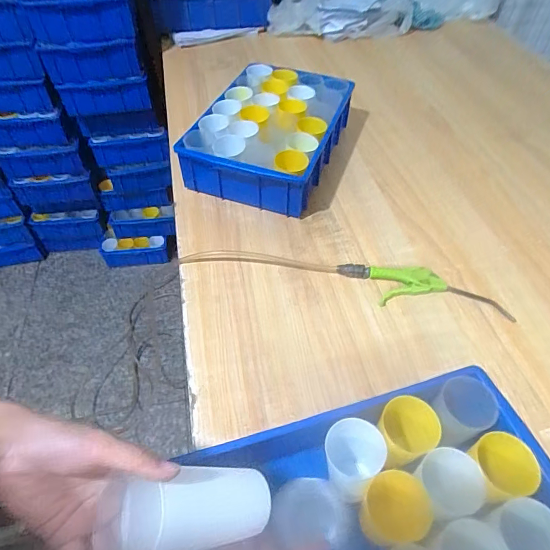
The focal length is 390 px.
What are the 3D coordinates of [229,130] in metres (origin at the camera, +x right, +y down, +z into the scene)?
(-0.089, -0.285, 0.780)

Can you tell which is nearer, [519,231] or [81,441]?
[81,441]

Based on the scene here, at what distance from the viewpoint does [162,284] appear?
1565 mm

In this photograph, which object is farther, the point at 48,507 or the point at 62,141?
the point at 62,141

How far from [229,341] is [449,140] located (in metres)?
0.72

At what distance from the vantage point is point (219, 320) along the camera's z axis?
0.64 meters

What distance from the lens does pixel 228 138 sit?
2.464 feet

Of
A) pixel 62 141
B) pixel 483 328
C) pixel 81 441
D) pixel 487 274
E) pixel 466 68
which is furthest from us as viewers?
pixel 62 141

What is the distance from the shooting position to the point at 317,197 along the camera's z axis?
0.81 metres

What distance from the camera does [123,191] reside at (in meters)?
1.46

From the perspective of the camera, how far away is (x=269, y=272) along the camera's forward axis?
2.292ft

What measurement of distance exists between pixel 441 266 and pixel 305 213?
271 millimetres

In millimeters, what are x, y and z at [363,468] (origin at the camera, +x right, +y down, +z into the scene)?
(91, 200, 407)

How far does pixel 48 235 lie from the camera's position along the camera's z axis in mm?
1533

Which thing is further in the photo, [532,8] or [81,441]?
[532,8]

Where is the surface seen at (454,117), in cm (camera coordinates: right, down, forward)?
(46.0, -40.3, 100.9)

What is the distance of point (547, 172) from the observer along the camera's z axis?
87.1cm

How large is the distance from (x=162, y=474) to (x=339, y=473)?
0.683 ft

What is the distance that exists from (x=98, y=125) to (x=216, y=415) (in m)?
1.09

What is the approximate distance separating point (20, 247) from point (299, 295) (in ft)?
4.42

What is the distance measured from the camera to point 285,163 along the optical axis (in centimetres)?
71.4

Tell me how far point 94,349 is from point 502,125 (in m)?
1.44

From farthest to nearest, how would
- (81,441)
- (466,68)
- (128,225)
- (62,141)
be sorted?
(128,225), (62,141), (466,68), (81,441)
